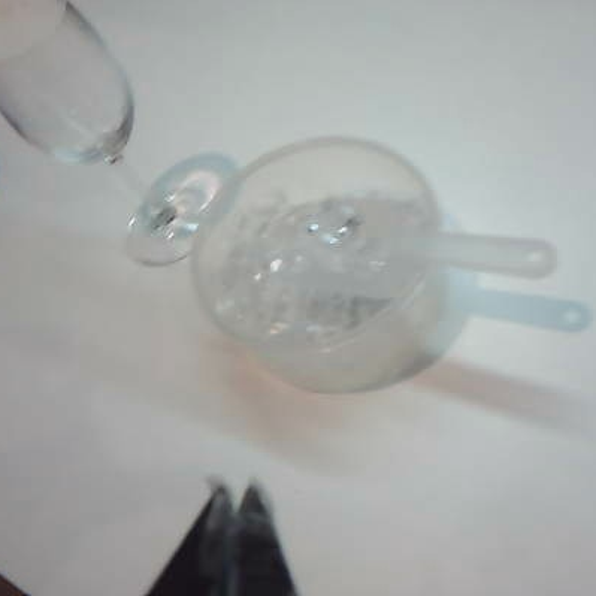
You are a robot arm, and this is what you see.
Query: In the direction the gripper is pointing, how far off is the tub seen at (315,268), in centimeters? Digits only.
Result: 27.5
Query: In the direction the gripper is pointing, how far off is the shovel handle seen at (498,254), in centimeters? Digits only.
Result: 28.7
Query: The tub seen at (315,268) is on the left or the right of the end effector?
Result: right
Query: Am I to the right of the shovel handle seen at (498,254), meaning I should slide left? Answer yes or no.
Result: No.
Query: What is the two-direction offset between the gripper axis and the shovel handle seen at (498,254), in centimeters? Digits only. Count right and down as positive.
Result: [12.2, 14.5]
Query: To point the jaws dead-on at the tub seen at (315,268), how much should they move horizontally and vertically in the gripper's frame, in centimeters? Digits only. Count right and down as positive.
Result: [1.1, 14.8]
